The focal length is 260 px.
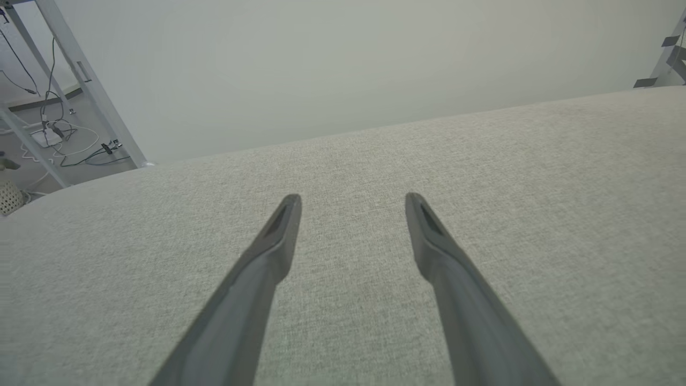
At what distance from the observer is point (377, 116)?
56.1 cm

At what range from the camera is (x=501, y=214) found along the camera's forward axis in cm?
17.7

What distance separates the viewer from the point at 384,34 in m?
0.47

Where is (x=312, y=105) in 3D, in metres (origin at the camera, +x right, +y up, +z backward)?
(-0.062, 0.160, -0.532)

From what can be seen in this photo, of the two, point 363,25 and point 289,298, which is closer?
point 289,298

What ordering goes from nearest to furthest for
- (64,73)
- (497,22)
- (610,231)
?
(610,231) → (497,22) → (64,73)

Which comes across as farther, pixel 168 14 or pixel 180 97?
pixel 180 97

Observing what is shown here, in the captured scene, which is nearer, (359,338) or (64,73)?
(359,338)

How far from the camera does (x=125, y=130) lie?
519 millimetres

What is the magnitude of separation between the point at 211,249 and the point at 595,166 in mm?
305

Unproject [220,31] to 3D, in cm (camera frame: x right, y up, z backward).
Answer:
(-20.8, 25.8, -43.3)

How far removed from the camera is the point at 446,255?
7.4cm

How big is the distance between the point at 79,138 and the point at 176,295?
192.3 centimetres

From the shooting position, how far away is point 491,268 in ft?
0.48

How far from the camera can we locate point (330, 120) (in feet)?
1.82

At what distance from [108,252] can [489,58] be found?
0.65 metres

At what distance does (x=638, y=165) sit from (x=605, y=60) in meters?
0.55

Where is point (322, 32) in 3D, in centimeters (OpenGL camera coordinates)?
(-3.6, 26.5, -45.4)

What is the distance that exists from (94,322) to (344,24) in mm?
494

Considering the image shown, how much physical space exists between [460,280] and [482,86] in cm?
59.8

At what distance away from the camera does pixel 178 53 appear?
44.6 cm

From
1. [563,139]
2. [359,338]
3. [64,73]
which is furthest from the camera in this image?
[64,73]

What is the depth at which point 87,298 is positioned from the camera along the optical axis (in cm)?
15.8
